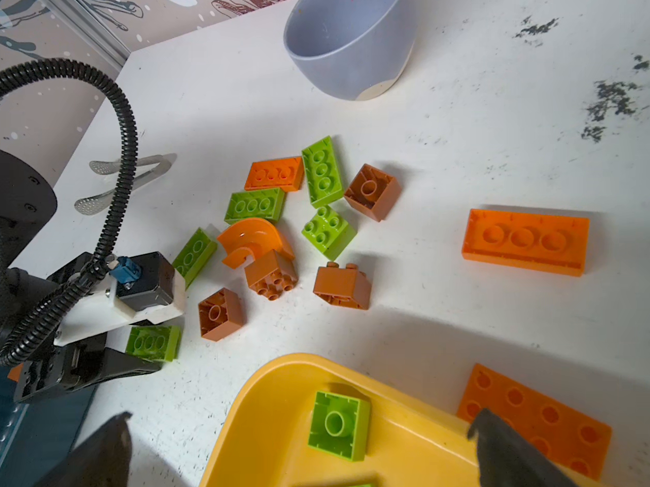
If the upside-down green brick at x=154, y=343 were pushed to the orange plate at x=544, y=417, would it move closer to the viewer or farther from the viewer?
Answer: closer
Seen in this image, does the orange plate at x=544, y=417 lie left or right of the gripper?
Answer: right
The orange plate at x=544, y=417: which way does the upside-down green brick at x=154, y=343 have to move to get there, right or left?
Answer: right
